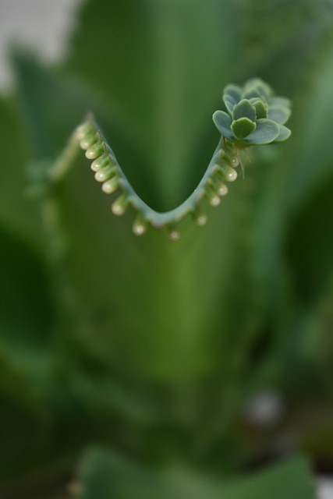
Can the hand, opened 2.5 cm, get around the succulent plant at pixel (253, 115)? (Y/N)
Y
